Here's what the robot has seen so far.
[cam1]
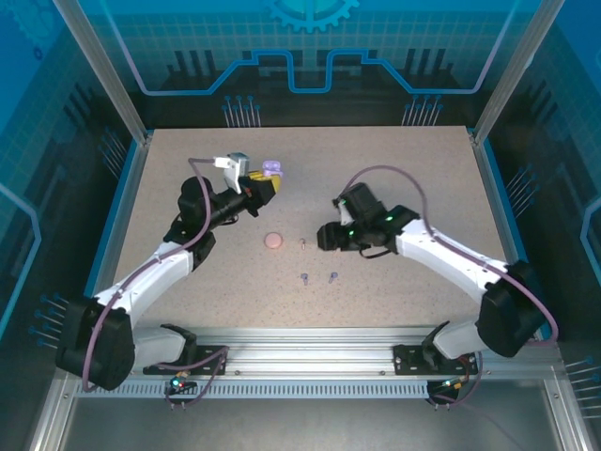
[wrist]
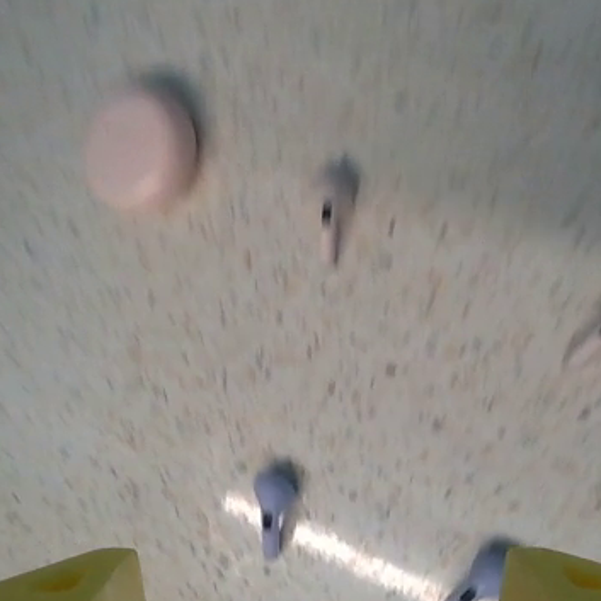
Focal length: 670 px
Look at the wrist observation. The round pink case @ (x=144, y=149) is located 195 millimeters from the end effector's fingertips.
